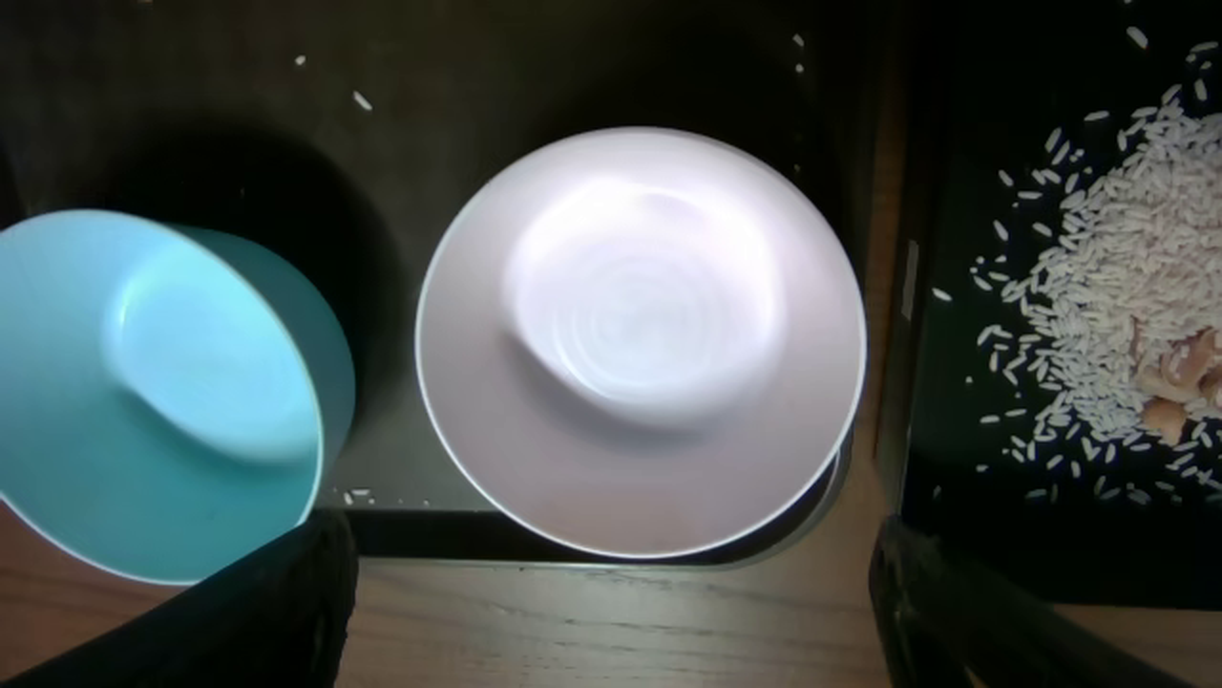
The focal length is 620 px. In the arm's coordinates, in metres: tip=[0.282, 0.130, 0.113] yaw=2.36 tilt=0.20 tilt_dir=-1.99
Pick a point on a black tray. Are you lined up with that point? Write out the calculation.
Black tray: pixel (1033, 64)
Spot straight below the gripper: (632, 359)
Offset right in the picture ≈ 0.115 m
Offset up in the picture ≈ 0.093 m
Picture right, in the arm's axes = (cos(yaw), sin(yaw)) = (cos(2.36), sin(2.36)) = (-0.710, 0.704)
Picture up, in the arm's axes = (-sin(yaw), cos(yaw)) = (-0.704, -0.710)
Move = offset right × picture right + offset up × picture up = 0.115 × (-0.710, 0.704) + 0.093 × (-0.704, -0.710) = (-0.147, 0.015) m
Goal = tip + move = (0.282, 0.130) + (-0.147, 0.015) = (0.135, 0.145) m
Distance to move = √((-0.147)² + 0.015²) = 0.148 m
Lined up (within 0.02 m)? 0.148 ≥ 0.02, so no
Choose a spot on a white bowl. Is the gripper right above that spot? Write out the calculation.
White bowl: pixel (642, 322)
Spot straight below the gripper: (632, 359)
Offset right in the picture ≈ 0.004 m
Offset up in the picture ≈ 0.013 m
Picture right, in the arm's axes = (cos(yaw), sin(yaw)) = (cos(2.36), sin(2.36)) = (-0.710, 0.704)
Picture up, in the arm's axes = (-sin(yaw), cos(yaw)) = (-0.704, -0.710)
Move = offset right × picture right + offset up × picture up = 0.004 × (-0.710, 0.704) + 0.013 × (-0.704, -0.710) = (-0.012, -0.006) m
Goal = tip + move = (0.282, 0.130) + (-0.012, -0.006) = (0.270, 0.124) m
Distance to move = √((-0.012)² + (-0.006)²) = 0.013 m
Lined up (within 0.02 m)? 0.013 < 0.02, so yes
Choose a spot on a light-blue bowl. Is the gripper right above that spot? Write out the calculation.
Light-blue bowl: pixel (180, 385)
Spot straight below the gripper: (632, 359)
Offset right in the picture ≈ -0.168 m
Offset up in the picture ≈ -0.015 m
Picture right, in the arm's axes = (cos(yaw), sin(yaw)) = (cos(2.36), sin(2.36)) = (-0.710, 0.704)
Picture up, in the arm's axes = (-sin(yaw), cos(yaw)) = (-0.704, -0.710)
Move = offset right × picture right + offset up × picture up = -0.168 × (-0.710, 0.704) + (-0.015) × (-0.704, -0.710) = (0.130, -0.108) m
Goal = tip + move = (0.282, 0.130) + (0.130, -0.108) = (0.412, 0.022) m
Distance to move = √(0.130² + (-0.108)²) = 0.169 m
Lined up (within 0.02 m)? 0.169 ≥ 0.02, so no
